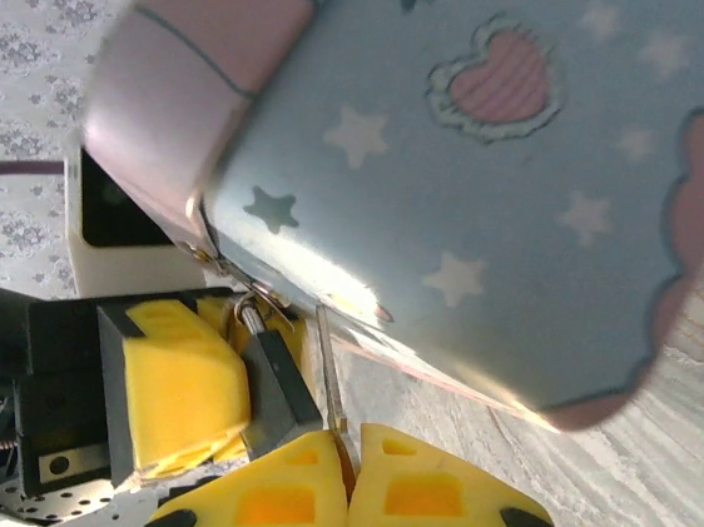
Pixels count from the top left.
Prompt: What's the camera depth reading for the spot at pixel column 449, row 520? Answer in a sentence.
Response: The spot at pixel column 449, row 520 is at a depth of 2.4 inches.

Prompt: i need the depth for the spot at pixel column 87, row 333
Answer in a sentence.
Response: The estimated depth of the spot at pixel column 87, row 333 from the camera is 6.6 inches.

Prompt: Between the spot at pixel column 239, row 387 and the spot at pixel column 312, row 508, what's closest to the camera? Answer in a sentence.
Response: For the spot at pixel column 239, row 387 versus the spot at pixel column 312, row 508, closer to the camera is the spot at pixel column 312, row 508.

